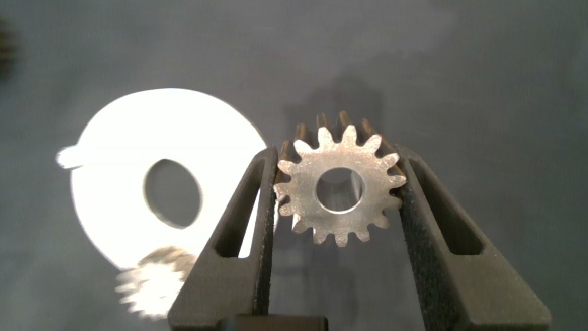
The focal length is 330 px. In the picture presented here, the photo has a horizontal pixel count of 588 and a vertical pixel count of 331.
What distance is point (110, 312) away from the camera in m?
0.257

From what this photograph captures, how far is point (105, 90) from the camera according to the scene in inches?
8.86

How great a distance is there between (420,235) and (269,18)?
6.44 inches

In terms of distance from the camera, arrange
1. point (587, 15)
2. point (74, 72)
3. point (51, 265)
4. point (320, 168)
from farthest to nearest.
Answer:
1. point (51, 265)
2. point (74, 72)
3. point (587, 15)
4. point (320, 168)

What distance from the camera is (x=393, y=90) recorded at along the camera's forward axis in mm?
197

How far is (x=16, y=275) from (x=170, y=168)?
0.166 m

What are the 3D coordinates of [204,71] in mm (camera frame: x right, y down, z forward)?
(-57, -60, 212)

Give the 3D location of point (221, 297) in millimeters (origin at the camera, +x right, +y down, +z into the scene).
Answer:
(-15, 27, 67)

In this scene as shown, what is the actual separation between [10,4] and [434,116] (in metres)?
0.285

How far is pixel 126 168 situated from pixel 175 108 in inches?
2.18

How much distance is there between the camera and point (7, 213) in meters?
0.255

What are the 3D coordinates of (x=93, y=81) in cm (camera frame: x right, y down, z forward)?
(-13.5, -5.7, 22.5)

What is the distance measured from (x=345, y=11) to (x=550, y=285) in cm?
21.4

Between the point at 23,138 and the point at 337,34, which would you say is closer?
the point at 337,34

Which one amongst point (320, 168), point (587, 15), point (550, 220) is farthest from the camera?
point (550, 220)

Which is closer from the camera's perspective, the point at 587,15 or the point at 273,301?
the point at 587,15

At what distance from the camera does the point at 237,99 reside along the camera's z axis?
211 millimetres

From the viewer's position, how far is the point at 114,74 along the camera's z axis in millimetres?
222

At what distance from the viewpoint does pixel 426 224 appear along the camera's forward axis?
84 mm

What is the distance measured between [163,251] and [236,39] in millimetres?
150

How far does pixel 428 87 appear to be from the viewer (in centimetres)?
19.3

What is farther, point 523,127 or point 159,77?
point 159,77

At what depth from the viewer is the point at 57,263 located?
25.7cm
